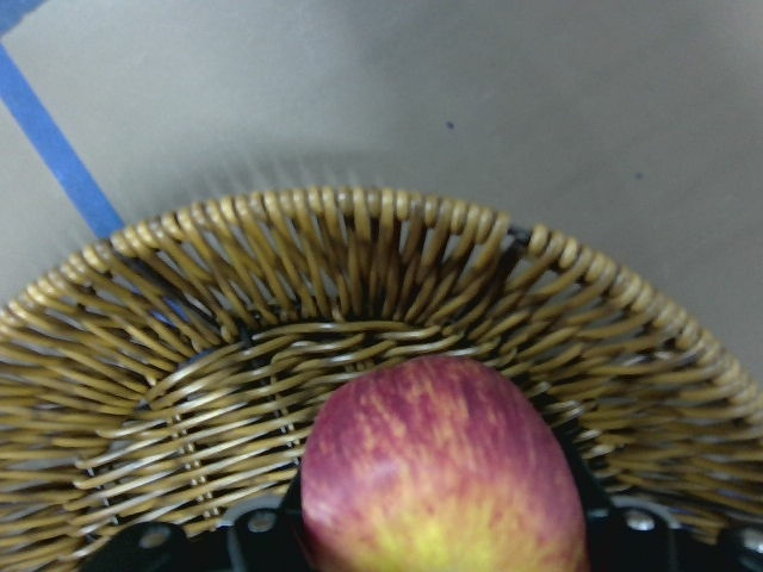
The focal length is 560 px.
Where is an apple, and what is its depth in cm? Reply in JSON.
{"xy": [435, 471], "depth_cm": 10.2}
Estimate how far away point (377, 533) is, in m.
0.101
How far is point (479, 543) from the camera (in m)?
0.099
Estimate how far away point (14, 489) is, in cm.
16.3
